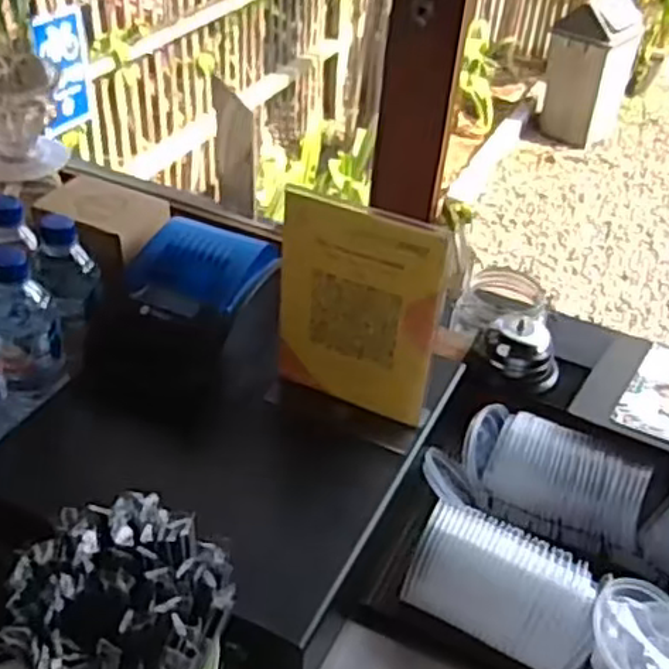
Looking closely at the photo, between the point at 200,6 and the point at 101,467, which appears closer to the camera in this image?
the point at 101,467

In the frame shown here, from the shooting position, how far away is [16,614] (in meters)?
0.476

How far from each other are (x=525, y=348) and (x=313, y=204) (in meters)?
0.318

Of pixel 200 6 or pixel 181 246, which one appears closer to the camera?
pixel 181 246

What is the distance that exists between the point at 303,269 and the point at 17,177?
37.5cm

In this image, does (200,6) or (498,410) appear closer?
(498,410)

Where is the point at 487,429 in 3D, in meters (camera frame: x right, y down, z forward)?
(0.151, 0.094, 0.818)

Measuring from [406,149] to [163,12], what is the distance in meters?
1.888

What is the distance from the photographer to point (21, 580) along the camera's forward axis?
0.487m

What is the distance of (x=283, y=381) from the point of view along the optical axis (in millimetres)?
803

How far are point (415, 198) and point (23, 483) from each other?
0.482 metres

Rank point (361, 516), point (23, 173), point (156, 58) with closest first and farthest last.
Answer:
point (361, 516) → point (23, 173) → point (156, 58)

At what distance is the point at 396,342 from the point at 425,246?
0.104m

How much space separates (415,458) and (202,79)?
2280 millimetres

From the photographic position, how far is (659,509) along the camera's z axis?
730mm

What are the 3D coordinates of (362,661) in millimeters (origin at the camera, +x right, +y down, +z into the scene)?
(23, 270, 682)

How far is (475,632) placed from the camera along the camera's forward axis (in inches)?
26.27

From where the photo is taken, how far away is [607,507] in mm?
747

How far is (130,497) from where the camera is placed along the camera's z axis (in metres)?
0.548

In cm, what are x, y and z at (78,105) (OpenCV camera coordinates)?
(-66.9, -59.9, 215.9)

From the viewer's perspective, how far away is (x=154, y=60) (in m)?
2.561

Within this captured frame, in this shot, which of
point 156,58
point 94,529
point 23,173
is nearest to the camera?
point 94,529

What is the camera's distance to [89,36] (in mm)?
2176
